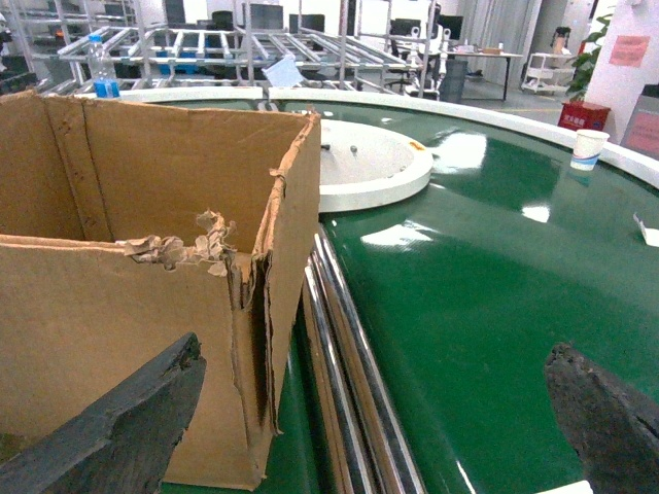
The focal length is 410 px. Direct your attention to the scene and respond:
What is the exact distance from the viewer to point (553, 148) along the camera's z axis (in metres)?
1.16

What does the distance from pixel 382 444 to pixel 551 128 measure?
1.23 m

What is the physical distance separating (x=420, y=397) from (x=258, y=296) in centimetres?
23.8

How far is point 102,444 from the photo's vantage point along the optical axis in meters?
0.07

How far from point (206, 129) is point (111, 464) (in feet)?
1.51

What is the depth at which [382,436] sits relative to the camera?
33.6cm

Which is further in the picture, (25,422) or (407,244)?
(407,244)

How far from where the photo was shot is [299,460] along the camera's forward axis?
0.31 meters

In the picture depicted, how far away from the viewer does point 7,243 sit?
18.6 centimetres

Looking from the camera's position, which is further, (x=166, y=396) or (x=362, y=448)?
(x=362, y=448)

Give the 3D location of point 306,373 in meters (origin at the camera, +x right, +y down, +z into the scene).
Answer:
(-0.030, 0.114, 0.397)

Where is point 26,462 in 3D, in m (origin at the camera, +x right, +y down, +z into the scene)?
(-0.047, 0.031, 0.061)

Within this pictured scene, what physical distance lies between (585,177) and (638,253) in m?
0.37

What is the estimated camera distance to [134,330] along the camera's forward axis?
0.21 meters

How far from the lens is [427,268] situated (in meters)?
0.58

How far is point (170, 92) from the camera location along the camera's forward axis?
145.7cm

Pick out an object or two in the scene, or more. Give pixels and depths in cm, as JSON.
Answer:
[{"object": "paper cup", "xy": [589, 147], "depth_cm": 98.2}]

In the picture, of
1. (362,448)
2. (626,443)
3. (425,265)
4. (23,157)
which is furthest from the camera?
(425,265)
